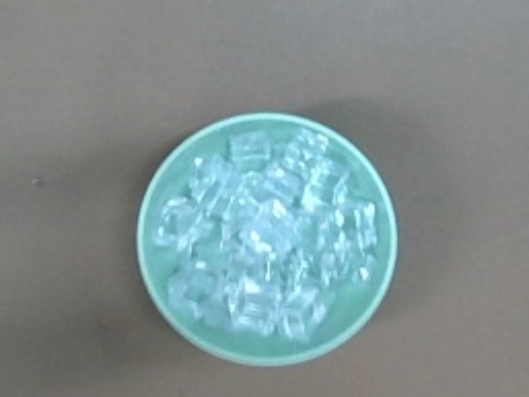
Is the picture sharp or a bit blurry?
A bit blurry.
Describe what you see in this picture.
A pale green bowl holding clear, ice-like cubes sits on a plain brownish-grey surface, seen from above.
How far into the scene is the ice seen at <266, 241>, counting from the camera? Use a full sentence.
Measured from the camera, the ice seen at <266, 241> is 16.8 inches away.
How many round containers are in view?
There is one round container.
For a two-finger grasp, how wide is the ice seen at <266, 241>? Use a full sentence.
Side to side, the width of the ice seen at <266, 241> is about 4.7 inches.
